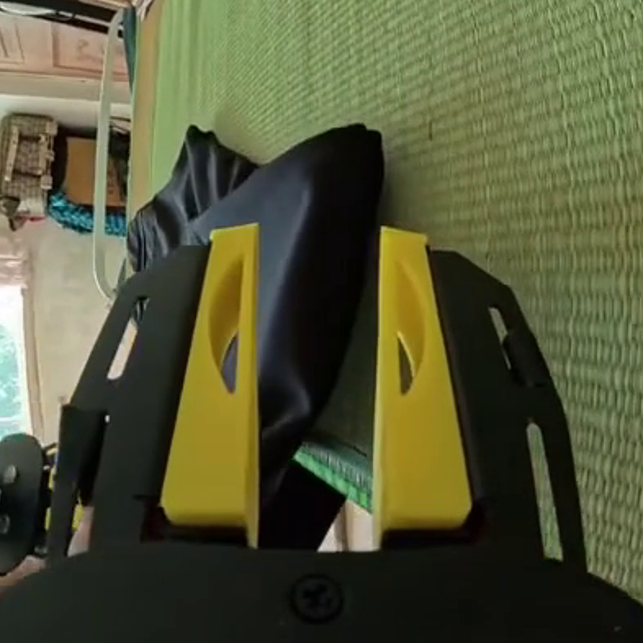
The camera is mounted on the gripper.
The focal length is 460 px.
Between the surface at <28, 354> and the surface at <573, 318>, the lens is nearest to the surface at <573, 318>.
The distance between the lens and the surface at <110, 228> is 291 cm.
From the viewpoint of this photo, the surface at <368, 118> is 29 cm away.
